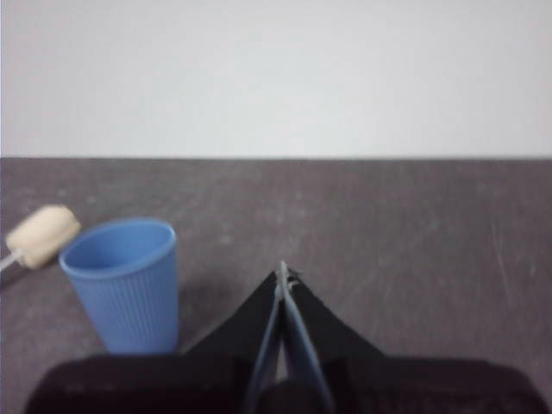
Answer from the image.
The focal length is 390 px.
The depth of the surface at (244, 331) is nine centimetres.
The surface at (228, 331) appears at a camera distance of nine centimetres.
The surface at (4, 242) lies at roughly fifty-two centimetres from the camera.
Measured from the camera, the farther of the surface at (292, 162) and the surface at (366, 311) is the surface at (292, 162).
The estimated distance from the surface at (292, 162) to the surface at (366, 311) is forty-three centimetres.
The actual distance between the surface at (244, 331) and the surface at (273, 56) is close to sixty-seven centimetres.
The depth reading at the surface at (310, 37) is sixty-seven centimetres.
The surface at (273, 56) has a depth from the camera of sixty-nine centimetres.
